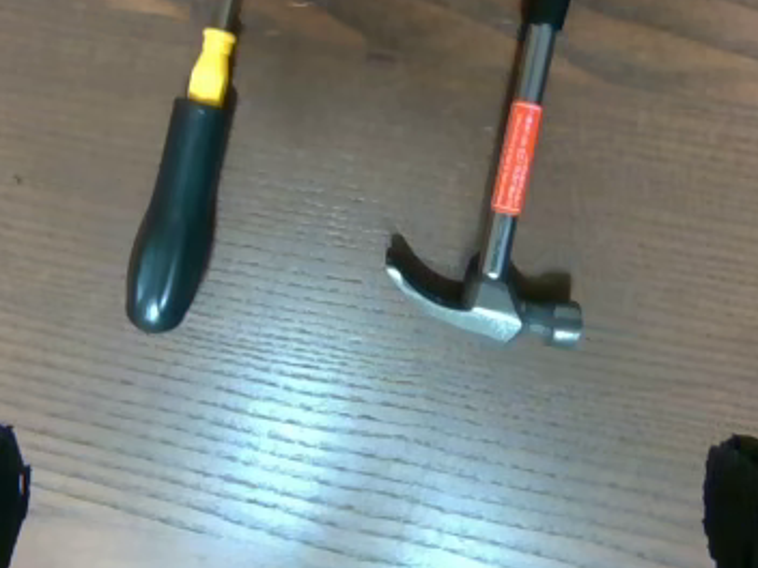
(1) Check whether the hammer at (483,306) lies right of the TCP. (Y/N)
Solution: Y
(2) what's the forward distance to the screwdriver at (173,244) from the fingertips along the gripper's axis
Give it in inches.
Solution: Around 5.0 inches forward.
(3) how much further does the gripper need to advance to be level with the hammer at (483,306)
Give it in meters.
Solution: Estimated 0.120 meters.
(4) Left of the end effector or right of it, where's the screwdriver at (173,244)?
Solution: From what I can see, left.
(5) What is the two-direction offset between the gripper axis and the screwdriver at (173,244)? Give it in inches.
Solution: Move the gripper 2.4 inches left and 1.3 inches down.
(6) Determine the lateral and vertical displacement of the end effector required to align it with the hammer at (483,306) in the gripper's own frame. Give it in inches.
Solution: The sideways and vertical offset from the gripper's axis to the hammer at (483,306) is 1.5 inches right and 2.0 inches down.
